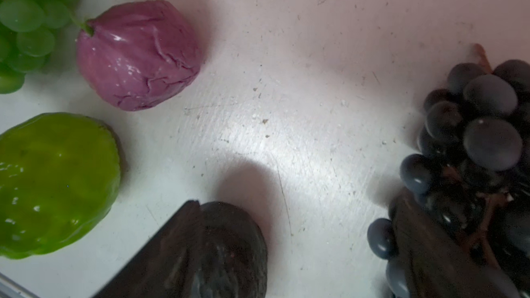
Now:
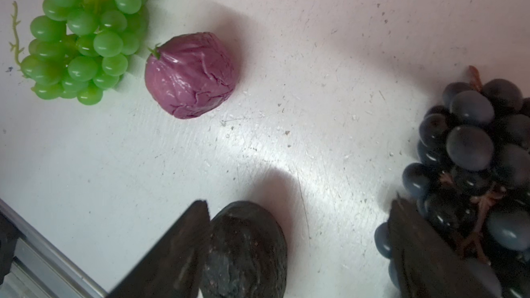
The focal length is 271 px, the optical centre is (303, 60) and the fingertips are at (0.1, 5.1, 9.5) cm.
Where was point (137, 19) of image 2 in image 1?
out of view
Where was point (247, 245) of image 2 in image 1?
[221, 258]
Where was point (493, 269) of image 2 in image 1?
[504, 270]
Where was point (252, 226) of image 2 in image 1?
[226, 234]
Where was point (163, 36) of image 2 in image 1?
[100, 5]
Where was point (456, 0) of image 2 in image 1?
out of view
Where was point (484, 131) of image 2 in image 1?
[510, 124]
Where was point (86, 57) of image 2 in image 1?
out of view
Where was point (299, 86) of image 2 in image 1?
[278, 67]
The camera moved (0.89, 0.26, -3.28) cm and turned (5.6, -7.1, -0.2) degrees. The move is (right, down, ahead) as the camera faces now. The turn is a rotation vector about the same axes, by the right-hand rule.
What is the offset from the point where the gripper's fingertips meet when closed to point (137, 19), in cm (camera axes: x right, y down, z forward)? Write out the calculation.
Match in image 1: out of view, so can't triangulate
Depth by eye ≈ 23.1 cm
Right of the camera ≈ -14.1 cm
Down from the camera ≈ -3.3 cm
Offset = (right, down, depth) - fingertips = (-14.1, -3.3, 23.1) - (0.1, 5.1, 9.5) = (-14.2, -8.4, 13.6) cm
If I closed now, would that point be between the fingertips? no
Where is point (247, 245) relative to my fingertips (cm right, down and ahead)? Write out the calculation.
Match in image 1: (221, 258)
Lens distortion: small
Without the rotation = (221, 258) rotated by (-5.6, 7.1, 0.2) degrees = (251, 294)
Shift in y = 294 - 245 = 49 px
Pixels from centre = 294 - 60 = 234 px
Depth = (focal length × move down - pixels from centre × move ahead) / shift = (271 × 0.26 - 234 × (-3.28)) / 49 = (70.46 - (-767.52)) / 49 = 837.98 / 49 = 17.1 cm
Right of the camera ≈ -3.5 cm
Down from the camera ≈ 10.9 cm
Offset = (right, down, depth) - fingertips = (-3.5, 10.9, 17.1) - (0.1, 5.1, 9.5) = (-3.6, 5.8, 7.6) cm
If I closed now, would that point be between the fingertips? no
